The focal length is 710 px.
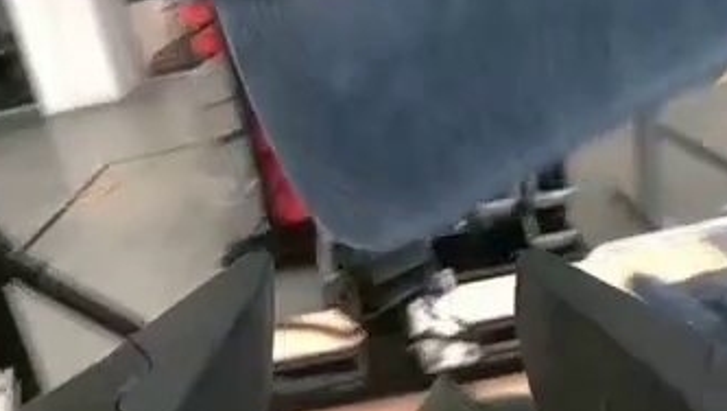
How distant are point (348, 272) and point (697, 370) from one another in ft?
1.984

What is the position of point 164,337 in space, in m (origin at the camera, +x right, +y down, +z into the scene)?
(-0.021, 0.014, 0.075)

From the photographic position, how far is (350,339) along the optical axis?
0.797 meters

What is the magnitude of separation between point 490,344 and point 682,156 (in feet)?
9.963

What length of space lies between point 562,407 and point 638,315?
0.054 ft

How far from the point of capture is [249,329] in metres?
0.084

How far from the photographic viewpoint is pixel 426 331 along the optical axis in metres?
0.758

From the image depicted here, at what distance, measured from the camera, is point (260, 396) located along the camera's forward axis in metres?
0.095

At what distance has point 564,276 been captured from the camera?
0.096 meters

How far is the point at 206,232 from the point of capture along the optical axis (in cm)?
361.1

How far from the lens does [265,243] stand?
10.003 feet

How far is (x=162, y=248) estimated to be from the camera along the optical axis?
11.627 feet

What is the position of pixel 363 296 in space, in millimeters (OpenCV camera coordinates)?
(-2, 88, 700)

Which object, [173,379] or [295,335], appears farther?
[295,335]

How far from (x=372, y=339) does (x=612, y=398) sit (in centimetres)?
67.9

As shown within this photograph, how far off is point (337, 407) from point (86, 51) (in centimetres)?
554.1

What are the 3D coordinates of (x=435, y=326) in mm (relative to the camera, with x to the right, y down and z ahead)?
(75, 128, 771)

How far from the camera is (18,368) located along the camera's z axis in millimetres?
676
